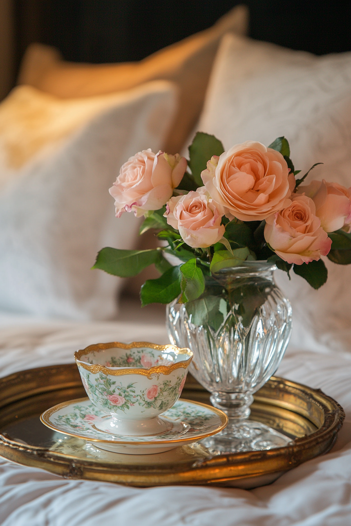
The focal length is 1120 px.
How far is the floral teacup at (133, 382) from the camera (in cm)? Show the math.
Edge pixels: (74, 357), (192, 357)
Physical size ≈ 9.2 cm
Apparent size = 192 - 74 = 118 px
Depth = focal length * physical size / apparent size = 1120 * 9.2 / 118 = 87.3 cm
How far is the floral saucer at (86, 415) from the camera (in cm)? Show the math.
Edge pixels: (40, 419), (227, 421)
Physical size ≈ 14.9 cm
Apparent size = sqrt((227 - 40)^2 + (421 - 419)^2) = 187 px
Depth = focal length * physical size / apparent size = 1120 * 14.9 / 187 = 89.2 cm
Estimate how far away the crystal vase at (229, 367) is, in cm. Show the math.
Edge pixels: (225, 268), (225, 453)
Physical size ≈ 15.4 cm
Apparent size = 453 - 268 = 185 px
Depth = focal length * physical size / apparent size = 1120 * 15.4 / 185 = 93.2 cm
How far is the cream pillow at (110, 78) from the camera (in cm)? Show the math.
Edge pixels: (19, 82), (246, 7)
Physical size ≈ 36.0 cm
Apparent size = sqrt((246 - 19)^2 + (82 - 7)^2) = 239 px
Depth = focal length * physical size / apparent size = 1120 * 36.0 / 239 = 168.7 cm
